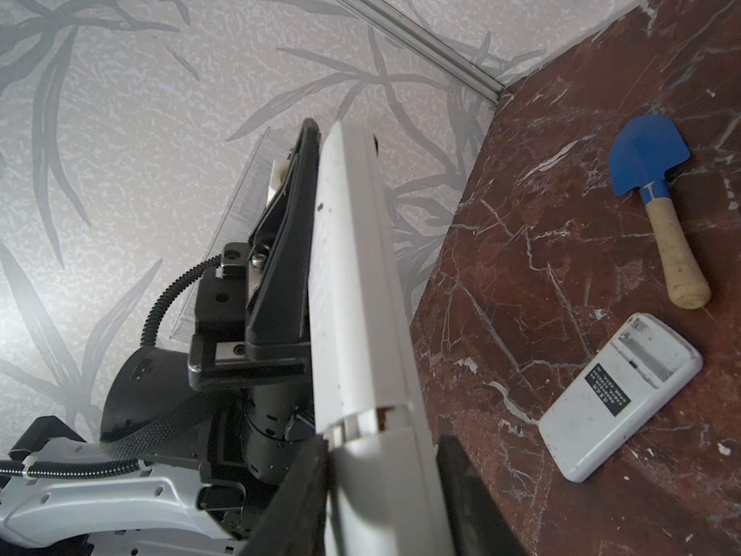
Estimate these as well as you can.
Input: What sign is the blue shovel's horizontal offset from centre if leftward counts as positive, negative or positive?
Output: Negative.
Input: After flipping this image so top swaps with bottom, is the blue shovel on the left or right?
Output: Right.
